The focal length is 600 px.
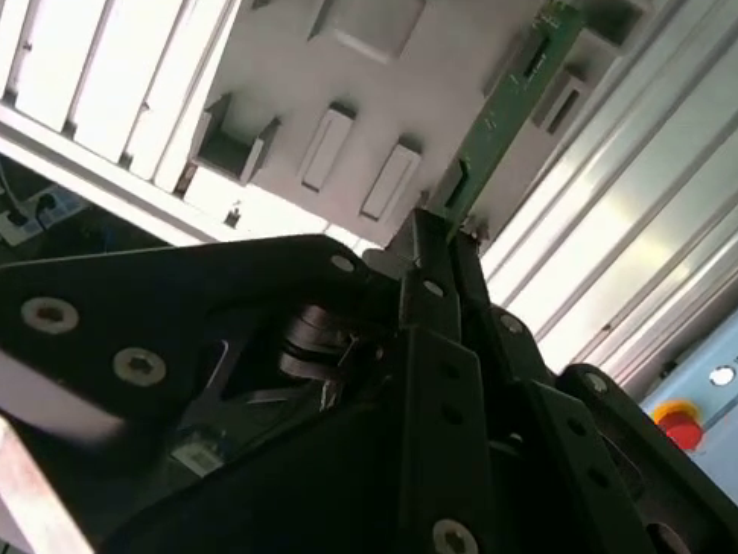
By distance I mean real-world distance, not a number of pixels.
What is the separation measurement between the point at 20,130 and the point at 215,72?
14.2 centimetres

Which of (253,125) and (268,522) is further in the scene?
(253,125)

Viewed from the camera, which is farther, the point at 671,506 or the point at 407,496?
the point at 671,506

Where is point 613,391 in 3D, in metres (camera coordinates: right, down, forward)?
(0.049, 0.023, 0.118)

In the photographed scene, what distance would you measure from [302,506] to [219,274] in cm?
4.2

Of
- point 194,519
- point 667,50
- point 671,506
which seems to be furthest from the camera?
point 667,50

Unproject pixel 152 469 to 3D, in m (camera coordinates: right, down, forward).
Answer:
(-0.026, 0.023, 0.072)

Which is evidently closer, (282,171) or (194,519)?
(194,519)

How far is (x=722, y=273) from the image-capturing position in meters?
0.416

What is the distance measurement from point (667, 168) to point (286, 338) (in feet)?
1.162

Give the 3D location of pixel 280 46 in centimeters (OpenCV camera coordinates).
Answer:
(-5.2, -13.6, 36.0)

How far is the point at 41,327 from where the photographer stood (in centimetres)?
7.2

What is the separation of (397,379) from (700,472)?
0.194 ft

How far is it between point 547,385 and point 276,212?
334 millimetres

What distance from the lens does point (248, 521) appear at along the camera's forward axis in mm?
63

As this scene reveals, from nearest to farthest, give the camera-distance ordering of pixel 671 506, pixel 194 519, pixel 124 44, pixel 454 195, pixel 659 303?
pixel 194 519 < pixel 671 506 < pixel 454 195 < pixel 124 44 < pixel 659 303

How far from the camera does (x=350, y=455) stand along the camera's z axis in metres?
0.077

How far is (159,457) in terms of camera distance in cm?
7.2

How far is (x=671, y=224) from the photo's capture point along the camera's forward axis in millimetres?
402

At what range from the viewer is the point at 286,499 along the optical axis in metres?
0.068

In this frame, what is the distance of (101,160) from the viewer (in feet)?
1.355

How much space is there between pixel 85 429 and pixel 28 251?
1.529 metres

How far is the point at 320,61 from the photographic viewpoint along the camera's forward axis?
362mm
